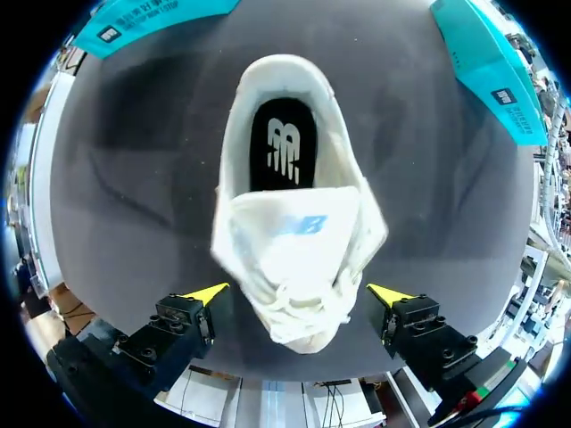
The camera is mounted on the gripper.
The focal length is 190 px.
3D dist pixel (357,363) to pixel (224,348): 24.7 cm
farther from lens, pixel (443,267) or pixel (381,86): Pixel (443,267)
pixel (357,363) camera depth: 27.0 cm
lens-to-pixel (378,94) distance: 18.5 cm
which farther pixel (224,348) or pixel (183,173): Pixel (224,348)
